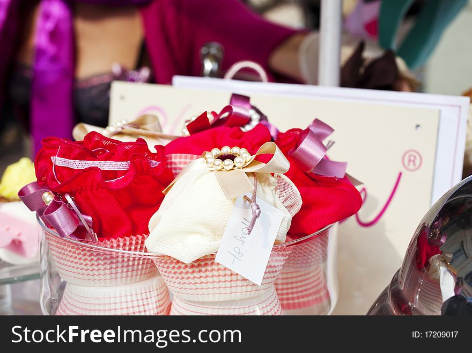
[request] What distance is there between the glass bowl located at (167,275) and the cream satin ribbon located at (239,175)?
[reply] 83 millimeters
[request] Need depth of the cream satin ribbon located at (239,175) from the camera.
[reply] 463 millimeters
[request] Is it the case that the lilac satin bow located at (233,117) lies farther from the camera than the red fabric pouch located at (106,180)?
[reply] yes
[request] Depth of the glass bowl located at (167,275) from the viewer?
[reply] 484 millimeters
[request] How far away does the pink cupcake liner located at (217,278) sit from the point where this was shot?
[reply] 477 millimeters
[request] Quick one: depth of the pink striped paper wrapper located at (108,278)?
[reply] 498 millimeters
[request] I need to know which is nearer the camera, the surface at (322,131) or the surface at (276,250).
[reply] the surface at (276,250)
